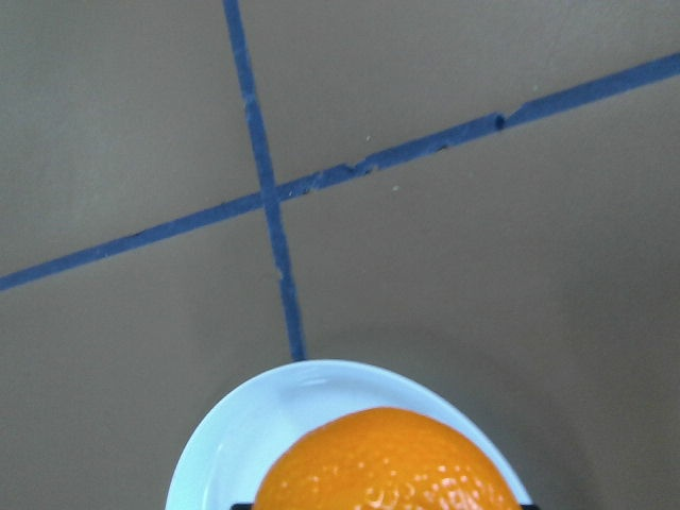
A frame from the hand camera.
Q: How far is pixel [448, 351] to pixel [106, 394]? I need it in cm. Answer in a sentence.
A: It's about 21.4cm.
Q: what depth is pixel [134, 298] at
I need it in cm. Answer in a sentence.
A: Its depth is about 30.6cm.
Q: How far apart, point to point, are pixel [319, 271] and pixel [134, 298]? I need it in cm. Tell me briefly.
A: Straight line: 12.6cm.
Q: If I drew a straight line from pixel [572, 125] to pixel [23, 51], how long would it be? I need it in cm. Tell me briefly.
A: About 38.3cm, straight-line.
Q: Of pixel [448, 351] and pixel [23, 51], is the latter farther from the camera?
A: yes
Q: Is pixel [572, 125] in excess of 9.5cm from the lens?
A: yes
